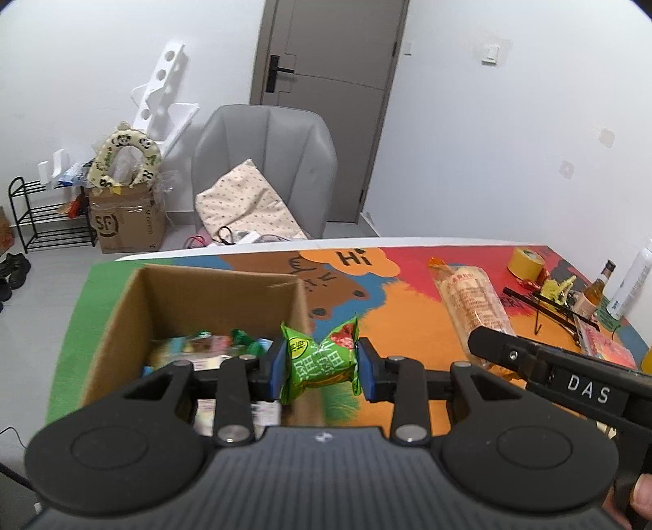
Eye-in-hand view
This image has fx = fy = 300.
Looking at this photo, is the point at [511, 358] or the point at [388, 263] farther from where the picture was taken? The point at [388, 263].
Checking: how far is the point at [298, 387] from my camera right now (inches)? No need to be exact. Roughly 5 in.
Which is at a greater distance from the camera, the point at [441, 196] or the point at [210, 274]? The point at [441, 196].
What is the distance between the camera and the point at [178, 314] (inches)? No need to be exact. Roughly 11 in.
Please determine how far apart the point at [210, 274] and the point at [305, 385] are. In inches, please. No need to be exact. Roughly 6 in.
Would you say the point at [305, 385] sits under 2.9 in away from the camera? True or false? False.
what's the real distance the point at [511, 358] to the point at [441, 196]
In inches, please. No need to be exact. Roughly 55 in.
Now find how far the point at [178, 314] is from the point at [388, 263]. In inches, please. No need to be exact. Roughly 14 in.
